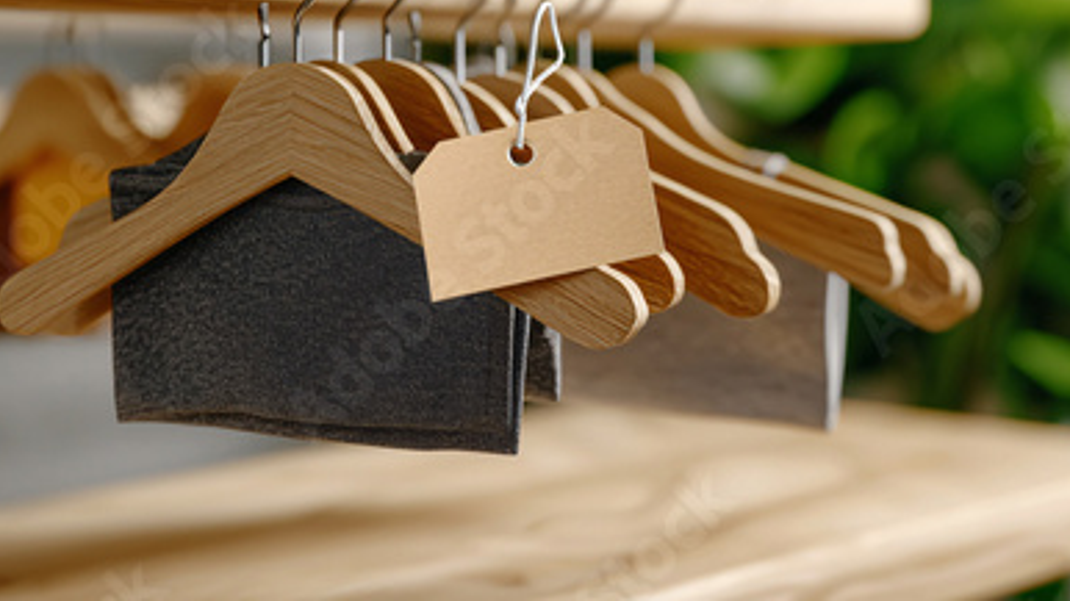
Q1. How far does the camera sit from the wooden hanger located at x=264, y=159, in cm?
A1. That's 124.7 centimetres.

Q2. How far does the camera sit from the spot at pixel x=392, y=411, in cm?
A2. That's 124.7 centimetres.

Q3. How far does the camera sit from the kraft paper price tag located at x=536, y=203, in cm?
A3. That's 117.6 centimetres.

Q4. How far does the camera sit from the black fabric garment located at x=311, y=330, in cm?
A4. That's 126.5 centimetres.

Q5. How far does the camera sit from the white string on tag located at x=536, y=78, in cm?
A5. That's 126.9 centimetres.

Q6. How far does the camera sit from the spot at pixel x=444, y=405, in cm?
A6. That's 123.8 centimetres.

